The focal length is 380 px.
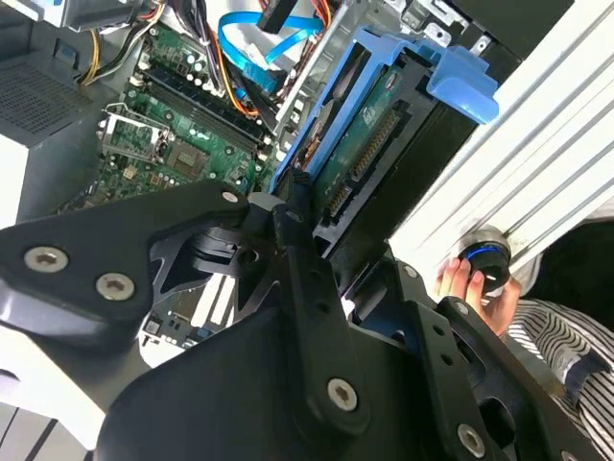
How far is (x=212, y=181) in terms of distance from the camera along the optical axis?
112mm

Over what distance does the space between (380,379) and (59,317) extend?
6.0 cm

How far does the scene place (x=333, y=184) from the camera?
12.8cm

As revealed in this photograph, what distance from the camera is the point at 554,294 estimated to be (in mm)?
723

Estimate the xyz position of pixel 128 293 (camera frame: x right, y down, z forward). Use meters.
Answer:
(-0.031, 0.011, 0.067)

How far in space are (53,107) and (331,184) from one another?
340 mm

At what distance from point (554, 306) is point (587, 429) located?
0.206 m

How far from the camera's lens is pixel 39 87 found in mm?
355

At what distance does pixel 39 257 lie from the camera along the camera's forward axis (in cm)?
6.4

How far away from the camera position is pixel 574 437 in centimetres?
8.3

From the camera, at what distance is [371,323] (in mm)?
119

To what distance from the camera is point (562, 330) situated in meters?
0.641

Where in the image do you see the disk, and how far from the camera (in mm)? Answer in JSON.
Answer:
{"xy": [369, 143], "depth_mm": 115}

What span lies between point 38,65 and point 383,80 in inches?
16.07

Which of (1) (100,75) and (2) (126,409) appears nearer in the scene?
(2) (126,409)

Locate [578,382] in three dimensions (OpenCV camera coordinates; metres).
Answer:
(0.432, 0.244, 0.595)

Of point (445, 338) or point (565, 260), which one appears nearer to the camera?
point (445, 338)

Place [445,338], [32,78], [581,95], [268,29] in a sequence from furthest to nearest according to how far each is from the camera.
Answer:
[581,95] → [32,78] → [268,29] → [445,338]
